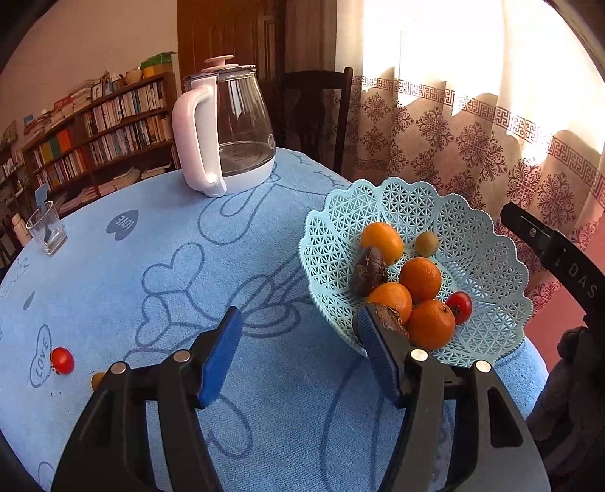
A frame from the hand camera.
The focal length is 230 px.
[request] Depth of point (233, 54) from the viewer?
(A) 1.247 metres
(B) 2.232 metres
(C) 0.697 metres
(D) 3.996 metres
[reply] A
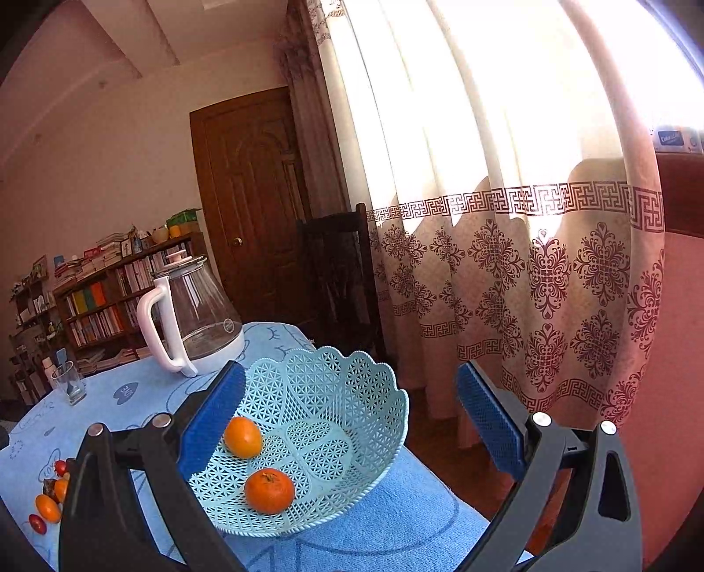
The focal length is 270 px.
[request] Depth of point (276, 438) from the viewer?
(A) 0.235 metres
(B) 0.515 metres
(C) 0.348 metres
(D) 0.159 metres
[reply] A
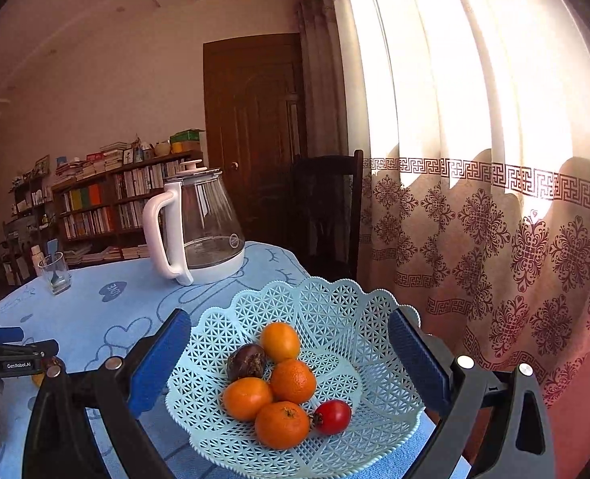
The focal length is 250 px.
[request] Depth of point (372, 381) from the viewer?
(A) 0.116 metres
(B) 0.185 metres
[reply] B
